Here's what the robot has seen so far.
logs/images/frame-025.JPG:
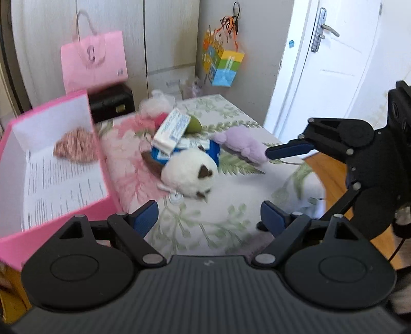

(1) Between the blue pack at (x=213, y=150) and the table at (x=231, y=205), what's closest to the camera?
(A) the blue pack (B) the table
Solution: B
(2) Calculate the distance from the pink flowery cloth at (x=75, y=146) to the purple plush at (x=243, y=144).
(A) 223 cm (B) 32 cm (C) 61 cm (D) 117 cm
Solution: B
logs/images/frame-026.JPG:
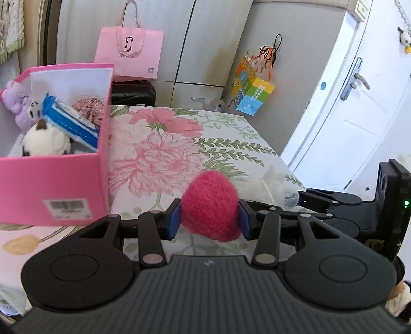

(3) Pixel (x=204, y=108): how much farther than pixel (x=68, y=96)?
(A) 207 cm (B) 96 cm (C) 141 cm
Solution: B
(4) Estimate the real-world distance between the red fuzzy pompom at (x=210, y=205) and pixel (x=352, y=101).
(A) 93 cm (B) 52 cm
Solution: A
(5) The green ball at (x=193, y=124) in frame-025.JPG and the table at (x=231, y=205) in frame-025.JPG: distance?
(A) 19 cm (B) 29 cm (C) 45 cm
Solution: A
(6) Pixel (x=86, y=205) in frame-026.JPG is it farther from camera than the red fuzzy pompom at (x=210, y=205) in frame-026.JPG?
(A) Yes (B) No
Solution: A
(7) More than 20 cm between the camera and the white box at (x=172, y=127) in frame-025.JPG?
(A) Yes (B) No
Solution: A
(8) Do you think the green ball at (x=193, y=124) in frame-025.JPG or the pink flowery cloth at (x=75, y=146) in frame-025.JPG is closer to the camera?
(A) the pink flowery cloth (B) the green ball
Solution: A
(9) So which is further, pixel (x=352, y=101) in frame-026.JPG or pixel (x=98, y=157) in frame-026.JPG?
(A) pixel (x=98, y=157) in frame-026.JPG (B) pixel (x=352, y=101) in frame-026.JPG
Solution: B
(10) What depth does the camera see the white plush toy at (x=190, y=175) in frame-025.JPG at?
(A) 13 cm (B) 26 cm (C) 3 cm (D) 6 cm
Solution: B
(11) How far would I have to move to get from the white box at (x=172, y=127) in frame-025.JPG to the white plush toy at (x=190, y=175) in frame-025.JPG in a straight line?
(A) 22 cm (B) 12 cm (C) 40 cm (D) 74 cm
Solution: B
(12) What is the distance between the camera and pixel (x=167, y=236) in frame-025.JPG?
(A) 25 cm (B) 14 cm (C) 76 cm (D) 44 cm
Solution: A
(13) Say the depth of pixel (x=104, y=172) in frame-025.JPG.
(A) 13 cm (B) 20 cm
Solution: B
